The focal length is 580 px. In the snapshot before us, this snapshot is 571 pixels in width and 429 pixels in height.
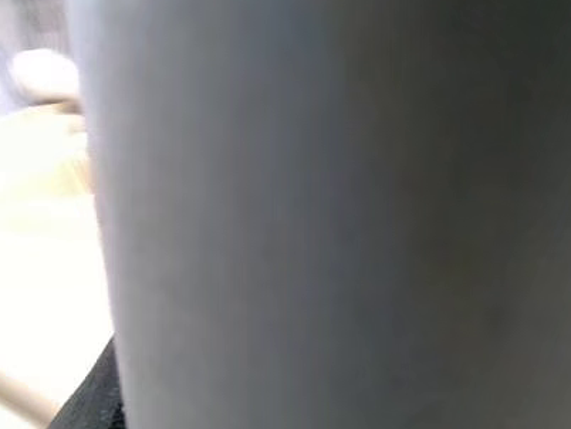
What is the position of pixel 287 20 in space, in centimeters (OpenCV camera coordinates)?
(0.0, -1.3, 4.0)

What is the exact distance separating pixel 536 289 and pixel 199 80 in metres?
0.031

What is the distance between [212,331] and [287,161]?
0.056 ft

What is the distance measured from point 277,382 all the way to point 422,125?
0.082ft

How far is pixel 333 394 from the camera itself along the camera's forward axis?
50 mm

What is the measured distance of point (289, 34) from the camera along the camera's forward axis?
0.040 meters

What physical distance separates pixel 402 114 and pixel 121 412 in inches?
1.75

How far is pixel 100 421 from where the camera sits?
6.1 cm

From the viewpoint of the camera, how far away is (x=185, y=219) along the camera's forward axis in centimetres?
4.7

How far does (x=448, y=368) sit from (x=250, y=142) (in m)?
0.025

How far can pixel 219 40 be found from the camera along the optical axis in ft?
0.136

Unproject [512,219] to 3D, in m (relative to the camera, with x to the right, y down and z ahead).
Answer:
(0.017, 0.000, 0.044)

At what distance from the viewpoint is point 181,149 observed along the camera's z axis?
0.149 feet

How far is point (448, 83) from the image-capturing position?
0.133 feet

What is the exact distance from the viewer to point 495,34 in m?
0.040

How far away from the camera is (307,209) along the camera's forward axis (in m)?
0.044

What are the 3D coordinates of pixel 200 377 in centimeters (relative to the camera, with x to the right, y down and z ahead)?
(-0.8, 1.5, 5.2)

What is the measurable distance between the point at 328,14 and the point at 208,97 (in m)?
0.010
